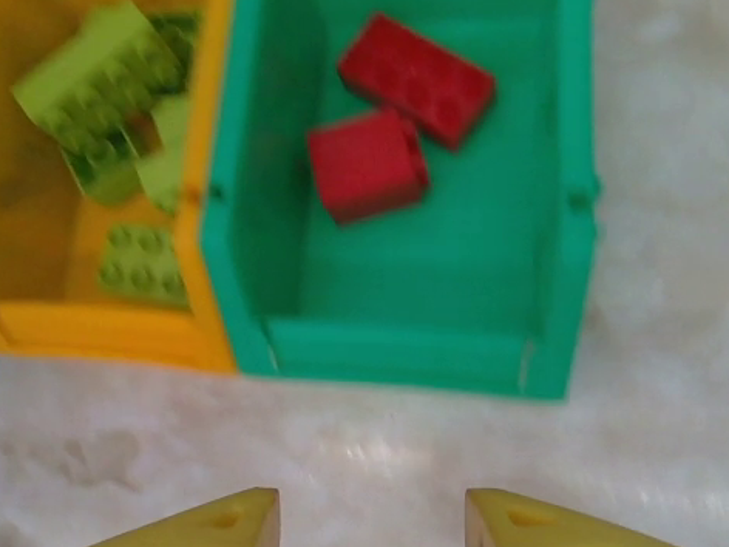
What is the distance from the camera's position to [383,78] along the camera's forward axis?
261 millimetres

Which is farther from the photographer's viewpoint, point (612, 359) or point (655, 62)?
point (655, 62)

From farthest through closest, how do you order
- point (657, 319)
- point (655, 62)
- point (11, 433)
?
point (11, 433) → point (655, 62) → point (657, 319)

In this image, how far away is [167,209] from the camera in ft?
0.863

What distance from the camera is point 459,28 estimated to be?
0.279 m

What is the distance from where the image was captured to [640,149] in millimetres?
252

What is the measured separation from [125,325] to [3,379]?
0.352 feet

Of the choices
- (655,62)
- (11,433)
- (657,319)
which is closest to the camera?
(657,319)

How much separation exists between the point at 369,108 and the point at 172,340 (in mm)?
133

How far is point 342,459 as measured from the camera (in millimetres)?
250

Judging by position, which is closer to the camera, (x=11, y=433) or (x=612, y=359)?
(x=612, y=359)

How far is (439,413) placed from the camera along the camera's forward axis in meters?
0.245

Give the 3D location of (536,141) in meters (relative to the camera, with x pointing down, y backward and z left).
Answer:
(-0.056, -0.259, -0.073)

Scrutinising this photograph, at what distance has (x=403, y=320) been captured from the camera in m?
0.254

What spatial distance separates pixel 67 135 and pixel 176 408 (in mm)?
130

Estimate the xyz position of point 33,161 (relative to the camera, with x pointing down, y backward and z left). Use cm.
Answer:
(-5.0, -27.1, 14.9)

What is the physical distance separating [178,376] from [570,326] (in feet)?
0.573

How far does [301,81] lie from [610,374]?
0.172 m

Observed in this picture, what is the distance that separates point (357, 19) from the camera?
0.927 feet

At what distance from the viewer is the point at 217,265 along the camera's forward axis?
0.199 meters

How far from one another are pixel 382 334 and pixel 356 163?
2.86 inches

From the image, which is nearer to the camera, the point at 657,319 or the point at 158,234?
the point at 657,319

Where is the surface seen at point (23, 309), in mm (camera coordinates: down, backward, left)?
(15, -244, 139)
